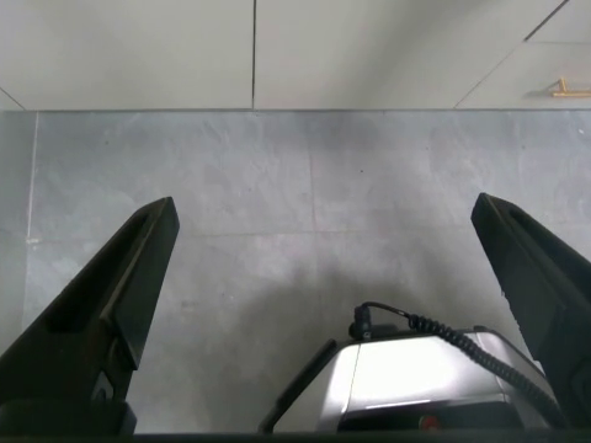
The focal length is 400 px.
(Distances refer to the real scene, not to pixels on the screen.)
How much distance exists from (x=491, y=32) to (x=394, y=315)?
51.9 cm

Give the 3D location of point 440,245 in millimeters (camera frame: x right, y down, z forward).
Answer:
(304, 50, 842)

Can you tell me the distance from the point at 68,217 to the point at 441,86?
0.73m

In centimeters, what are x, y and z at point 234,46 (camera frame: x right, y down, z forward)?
(-8.6, -24.6, 56.1)

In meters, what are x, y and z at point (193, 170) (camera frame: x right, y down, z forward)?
(-0.204, -0.103, 0.806)

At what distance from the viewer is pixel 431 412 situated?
0.55 meters

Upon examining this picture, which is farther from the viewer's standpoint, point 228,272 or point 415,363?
point 228,272

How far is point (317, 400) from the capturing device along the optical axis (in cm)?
52.5

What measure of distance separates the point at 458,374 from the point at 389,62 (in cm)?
47.6

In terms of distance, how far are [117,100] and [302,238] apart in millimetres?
415

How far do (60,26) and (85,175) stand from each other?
33.8cm

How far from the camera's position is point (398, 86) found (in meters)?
0.71

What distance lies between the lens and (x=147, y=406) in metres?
0.73

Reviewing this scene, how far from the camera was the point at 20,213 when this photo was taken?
0.72 meters

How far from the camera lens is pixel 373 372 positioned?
527 millimetres

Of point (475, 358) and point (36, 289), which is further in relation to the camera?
point (36, 289)

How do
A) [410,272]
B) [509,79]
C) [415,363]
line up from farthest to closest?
[410,272], [509,79], [415,363]

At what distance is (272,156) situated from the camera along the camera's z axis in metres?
0.83

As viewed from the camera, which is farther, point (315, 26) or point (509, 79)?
point (509, 79)

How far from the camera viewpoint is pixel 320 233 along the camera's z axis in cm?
81.6

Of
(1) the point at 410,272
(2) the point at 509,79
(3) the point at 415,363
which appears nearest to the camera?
(3) the point at 415,363

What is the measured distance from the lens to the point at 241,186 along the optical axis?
813 millimetres

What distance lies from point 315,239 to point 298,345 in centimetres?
21.0
